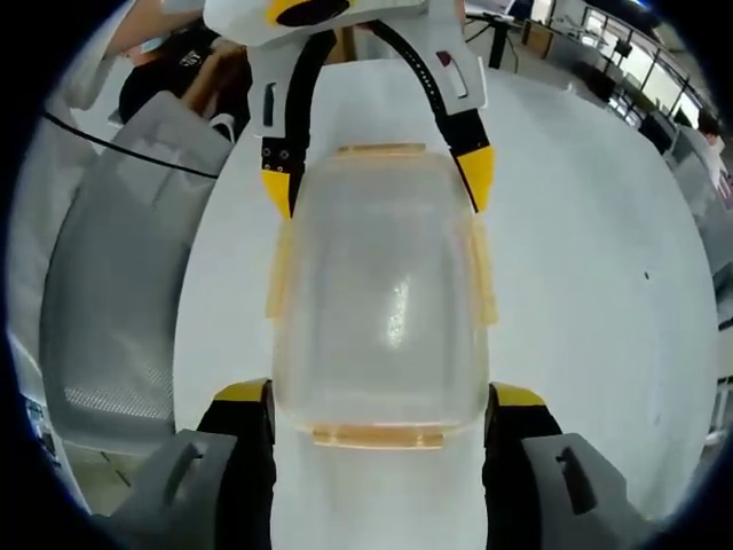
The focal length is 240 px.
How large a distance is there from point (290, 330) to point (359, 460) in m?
0.12

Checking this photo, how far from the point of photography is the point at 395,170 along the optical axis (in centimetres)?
18.9

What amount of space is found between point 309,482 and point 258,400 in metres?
0.14

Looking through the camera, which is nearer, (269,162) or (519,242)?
(269,162)

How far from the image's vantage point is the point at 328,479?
0.482 ft

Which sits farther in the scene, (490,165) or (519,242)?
(519,242)

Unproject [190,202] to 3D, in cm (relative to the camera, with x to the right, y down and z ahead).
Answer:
(-26.0, -10.8, 25.5)

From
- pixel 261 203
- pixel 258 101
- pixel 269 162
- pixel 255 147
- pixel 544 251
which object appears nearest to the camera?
pixel 258 101

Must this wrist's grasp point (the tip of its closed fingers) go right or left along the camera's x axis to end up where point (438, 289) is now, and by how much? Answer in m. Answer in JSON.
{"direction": "right", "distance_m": 0.032}

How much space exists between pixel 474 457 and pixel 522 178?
290 mm

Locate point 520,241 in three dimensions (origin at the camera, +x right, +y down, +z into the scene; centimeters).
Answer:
(14.0, -3.6, 20.3)

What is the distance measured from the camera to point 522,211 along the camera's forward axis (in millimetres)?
213

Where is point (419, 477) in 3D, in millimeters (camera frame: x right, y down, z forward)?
(35, 159, 144)

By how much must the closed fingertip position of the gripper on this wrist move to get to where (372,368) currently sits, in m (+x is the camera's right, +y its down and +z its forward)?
(-0.013, 0.003, 0.023)

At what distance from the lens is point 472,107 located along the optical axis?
91 mm

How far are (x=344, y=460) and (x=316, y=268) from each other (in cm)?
15.6

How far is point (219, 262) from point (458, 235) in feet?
0.77

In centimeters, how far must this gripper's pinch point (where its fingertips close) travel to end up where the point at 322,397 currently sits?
5.3

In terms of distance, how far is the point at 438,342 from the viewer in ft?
0.50

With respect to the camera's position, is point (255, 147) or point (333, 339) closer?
point (333, 339)

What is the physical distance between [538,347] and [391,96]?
1.248 ft

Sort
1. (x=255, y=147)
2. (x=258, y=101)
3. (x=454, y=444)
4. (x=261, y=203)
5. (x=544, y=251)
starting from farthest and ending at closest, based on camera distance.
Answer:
(x=255, y=147)
(x=261, y=203)
(x=544, y=251)
(x=454, y=444)
(x=258, y=101)

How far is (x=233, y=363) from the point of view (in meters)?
0.18

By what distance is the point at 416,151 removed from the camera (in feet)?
0.61

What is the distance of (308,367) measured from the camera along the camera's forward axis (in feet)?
0.50

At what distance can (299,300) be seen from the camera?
0.549 ft

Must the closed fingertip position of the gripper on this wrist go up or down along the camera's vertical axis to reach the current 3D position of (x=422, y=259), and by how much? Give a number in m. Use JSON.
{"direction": "up", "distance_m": 0.069}
